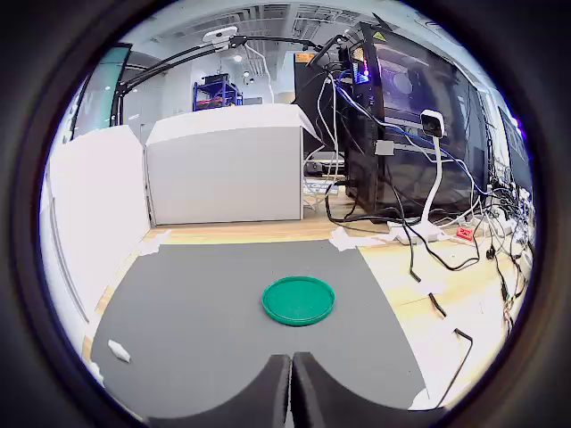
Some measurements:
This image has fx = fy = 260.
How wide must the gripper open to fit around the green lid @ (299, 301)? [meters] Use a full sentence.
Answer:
To grasp the green lid @ (299, 301), the gripper must open about 0.085 m.
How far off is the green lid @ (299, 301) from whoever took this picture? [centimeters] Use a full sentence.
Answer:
Along the camera's viewing axis, the green lid @ (299, 301) is 28.6 cm out.
